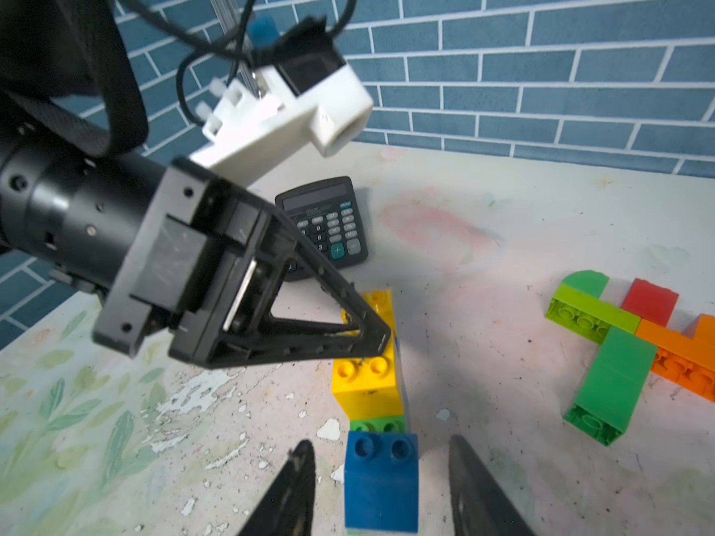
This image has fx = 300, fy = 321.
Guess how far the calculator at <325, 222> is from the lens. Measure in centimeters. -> 44 centimetres
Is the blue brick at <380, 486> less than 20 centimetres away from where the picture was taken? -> Yes
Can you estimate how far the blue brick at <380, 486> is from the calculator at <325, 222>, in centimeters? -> 35 centimetres
